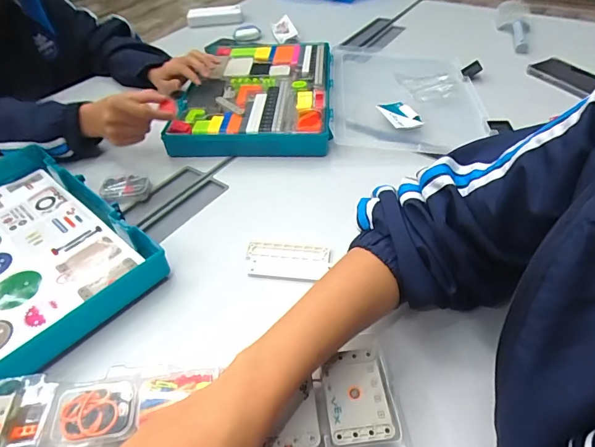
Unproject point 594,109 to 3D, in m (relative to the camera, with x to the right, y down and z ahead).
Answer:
(0.173, -0.067, 0.234)

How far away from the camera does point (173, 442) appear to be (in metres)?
0.255

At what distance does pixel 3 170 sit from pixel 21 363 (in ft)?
1.277

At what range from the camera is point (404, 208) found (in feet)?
1.172

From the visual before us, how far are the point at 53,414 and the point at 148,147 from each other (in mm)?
428

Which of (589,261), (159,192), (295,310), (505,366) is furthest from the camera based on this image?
(159,192)

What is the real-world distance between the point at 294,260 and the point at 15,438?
30.2cm

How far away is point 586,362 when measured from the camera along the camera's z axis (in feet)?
0.581

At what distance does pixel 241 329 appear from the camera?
462 mm

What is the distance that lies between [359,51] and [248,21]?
0.993 ft

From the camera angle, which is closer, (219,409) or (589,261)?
(589,261)

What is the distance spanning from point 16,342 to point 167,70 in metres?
0.495

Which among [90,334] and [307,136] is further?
[307,136]

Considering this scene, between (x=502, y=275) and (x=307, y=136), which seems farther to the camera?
(x=307, y=136)

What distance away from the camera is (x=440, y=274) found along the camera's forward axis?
1.119ft

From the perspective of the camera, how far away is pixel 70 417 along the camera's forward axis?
331 mm

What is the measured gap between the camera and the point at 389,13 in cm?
104.8

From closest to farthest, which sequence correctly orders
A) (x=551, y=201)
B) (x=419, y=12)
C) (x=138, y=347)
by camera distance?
(x=551, y=201) → (x=138, y=347) → (x=419, y=12)

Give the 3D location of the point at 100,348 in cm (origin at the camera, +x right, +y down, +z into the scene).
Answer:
(-20.1, 12.8, 40.8)

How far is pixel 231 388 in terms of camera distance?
0.906ft

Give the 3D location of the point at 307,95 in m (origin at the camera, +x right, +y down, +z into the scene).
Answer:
(0.018, -0.220, 0.688)

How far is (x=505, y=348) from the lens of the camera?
8.36 inches

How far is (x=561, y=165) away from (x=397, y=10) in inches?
38.26
